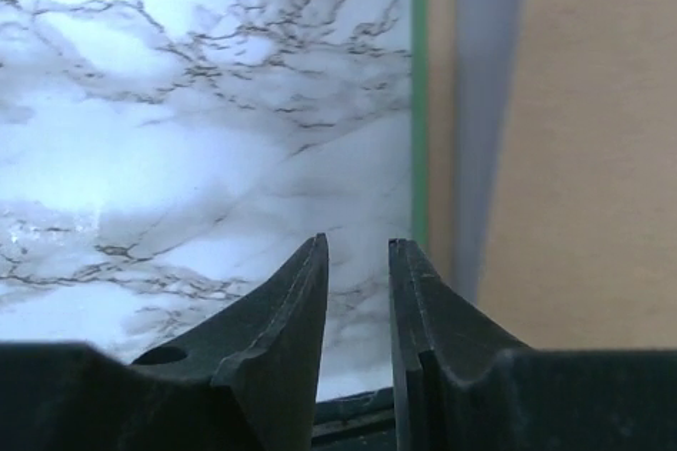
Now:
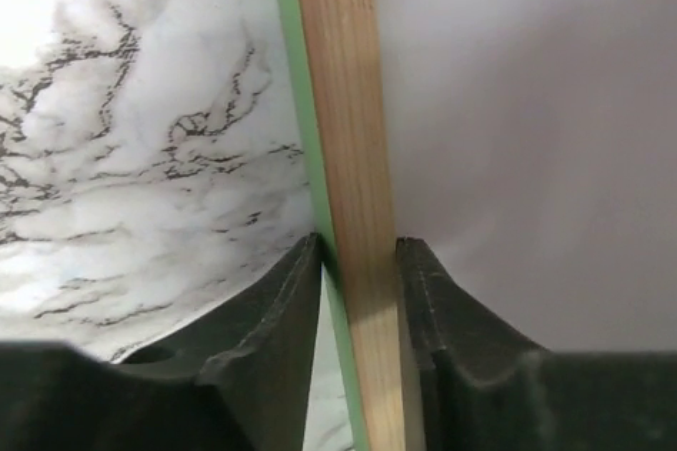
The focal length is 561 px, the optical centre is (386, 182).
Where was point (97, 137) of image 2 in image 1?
[327, 24]
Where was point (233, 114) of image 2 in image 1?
[383, 28]
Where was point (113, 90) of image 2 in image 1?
[338, 4]
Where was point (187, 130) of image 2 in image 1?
[362, 30]
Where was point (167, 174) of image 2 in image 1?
[349, 50]
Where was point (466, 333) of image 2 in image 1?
on the gripper
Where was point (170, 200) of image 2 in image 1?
[347, 64]
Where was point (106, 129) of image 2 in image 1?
[331, 21]
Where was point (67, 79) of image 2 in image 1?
out of view
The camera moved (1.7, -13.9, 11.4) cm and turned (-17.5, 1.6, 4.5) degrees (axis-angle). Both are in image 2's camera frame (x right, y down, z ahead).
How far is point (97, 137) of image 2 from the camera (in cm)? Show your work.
Same point in image 1: (327, 24)
Lens distortion: small
With the camera's turn undone = (327, 24) rotated by (17.5, -1.6, -4.5) degrees = (279, -179)
Disparity in y = -179 - 137 = -316 px
Pixels from centre = -179 - 182 = -361 px
Depth = (focal length * move down - pixels from centre * move ahead) / disparity = (561 * (-13.9) - (-361) * 11.4) / (-316) = (-7797.9 - (-4115.4)) / (-316) = -3682.5 / (-316) = 11.7 cm
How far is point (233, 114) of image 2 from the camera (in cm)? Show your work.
Same point in image 1: (383, 28)
Lens distortion: small
With the camera's turn undone = (383, 28) rotated by (17.5, -1.6, -4.5) degrees = (344, -179)
Disparity in y = -179 - 114 = -293 px
Pixels from centre = -179 - 182 = -361 px
Depth = (focal length * move down - pixels from centre * move ahead) / disparity = (561 * (-13.9) - (-361) * 11.4) / (-293) = (-7797.9 - (-4115.4)) / (-293) = -3682.5 / (-293) = 12.6 cm
